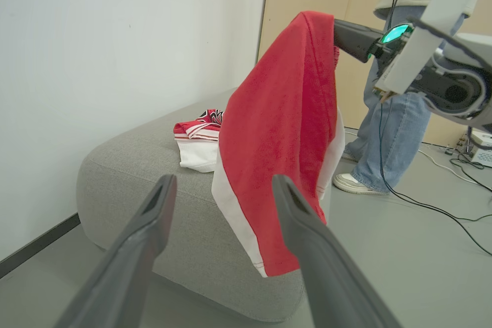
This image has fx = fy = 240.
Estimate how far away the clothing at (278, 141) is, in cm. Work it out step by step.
Real size ≈ 15.2 cm
Opposite edges: (221, 130), (340, 154)
Apparent size = √((340 - 221)² + (154 - 130)²) = 121 px
Distance from the camera = focal length · real size / apparent size = 240 · 15.2 / 121 = 30.1 cm
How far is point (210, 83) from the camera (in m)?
1.39
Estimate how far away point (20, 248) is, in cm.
66.7
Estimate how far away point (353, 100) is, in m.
1.85
